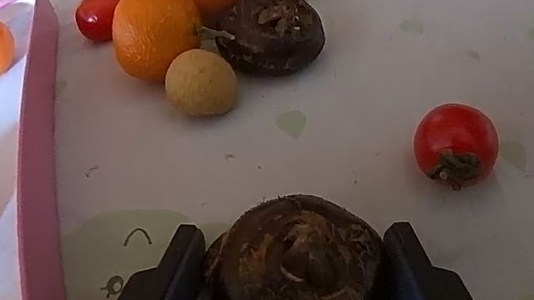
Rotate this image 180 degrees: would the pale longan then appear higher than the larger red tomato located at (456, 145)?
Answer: No
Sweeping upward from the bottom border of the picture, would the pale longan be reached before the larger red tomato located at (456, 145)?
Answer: No
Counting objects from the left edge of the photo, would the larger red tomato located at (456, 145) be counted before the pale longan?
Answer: No
